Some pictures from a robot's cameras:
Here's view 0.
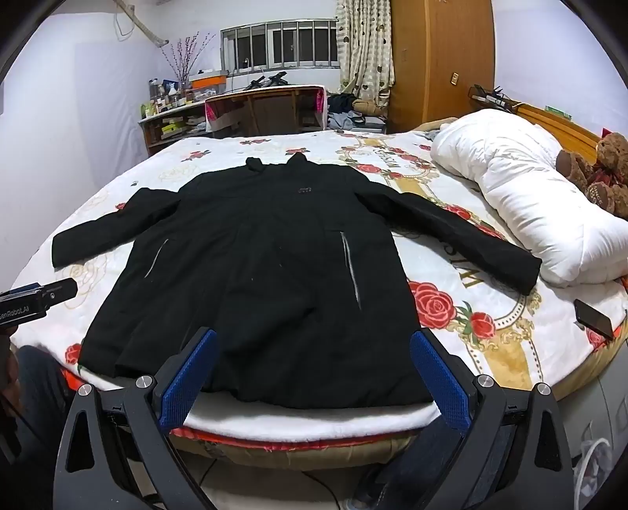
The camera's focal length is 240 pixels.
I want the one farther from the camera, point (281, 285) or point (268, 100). Point (268, 100) sits farther back.
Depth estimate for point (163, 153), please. It's roughly 994 millimeters from the lens.
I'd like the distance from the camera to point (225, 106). It's about 1453 millimeters away.
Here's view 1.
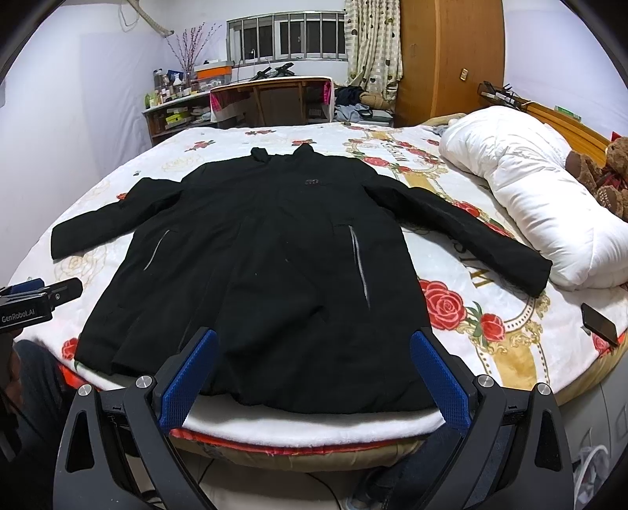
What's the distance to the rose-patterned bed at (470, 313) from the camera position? 315 millimeters or so.
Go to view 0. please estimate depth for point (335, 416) That's 224 millimeters.
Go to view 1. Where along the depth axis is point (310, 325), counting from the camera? It's roughly 254 millimeters from the lens.
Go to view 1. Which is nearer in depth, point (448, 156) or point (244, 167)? That's point (244, 167).
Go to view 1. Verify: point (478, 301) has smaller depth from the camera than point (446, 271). Yes.
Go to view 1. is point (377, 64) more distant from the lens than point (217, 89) Yes.
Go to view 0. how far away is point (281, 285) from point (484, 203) Around 755 millimeters.
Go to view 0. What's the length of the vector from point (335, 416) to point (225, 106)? About 1946 millimeters, straight-line.
